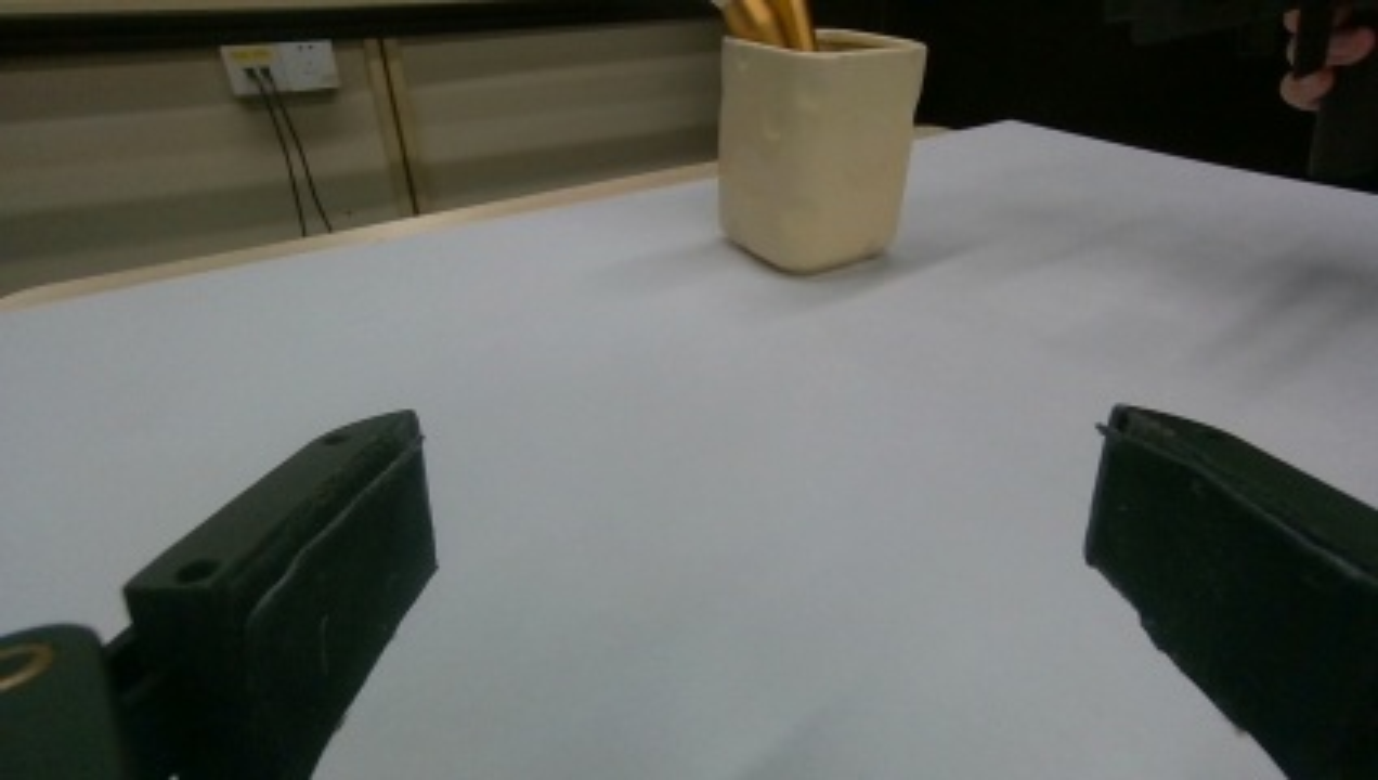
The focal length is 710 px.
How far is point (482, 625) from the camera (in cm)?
18.9
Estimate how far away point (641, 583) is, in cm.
20.2
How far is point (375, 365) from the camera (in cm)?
29.7
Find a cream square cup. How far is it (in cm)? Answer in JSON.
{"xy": [817, 121], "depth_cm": 32.5}
